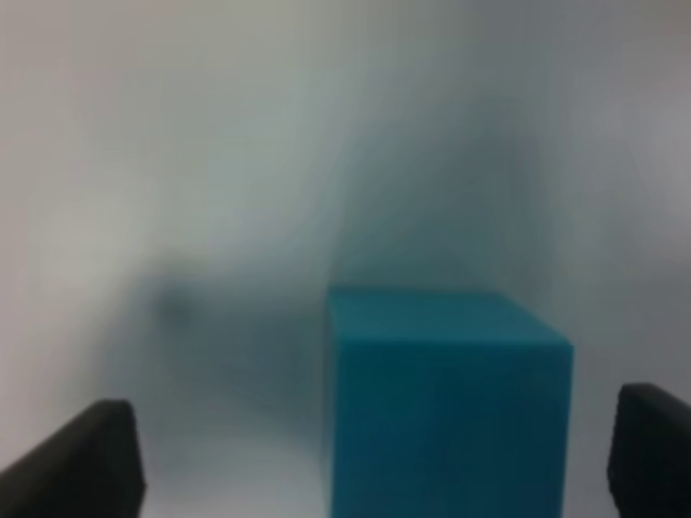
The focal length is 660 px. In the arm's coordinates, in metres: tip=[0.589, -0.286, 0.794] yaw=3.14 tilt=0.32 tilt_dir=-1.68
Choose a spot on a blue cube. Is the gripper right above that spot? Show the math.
Blue cube: pixel (447, 398)
Spot straight below the gripper: (361, 423)
Error right in the picture ≈ 0.014 m
Error up in the picture ≈ 0.007 m
Picture right, in the arm's axes = (cos(yaw), sin(yaw)) = (cos(3.14), sin(3.14)) = (-1.000, 0.002)
Picture up, in the arm's axes = (-sin(yaw), cos(yaw)) = (-0.002, -1.000)
Move = error right * picture right + error up * picture up = 0.014 * (-1.000, 0.002) + 0.007 * (-0.002, -1.000) = (-0.014, -0.007) m
Target = tip + move = (0.589, -0.286) + (-0.014, -0.007) = (0.575, -0.293) m
Length of the move = sqrt((-0.014)^2 + (-0.007)^2) = 0.016 m
Lined up (within 0.02 m)? 0.016 < 0.02, so yes
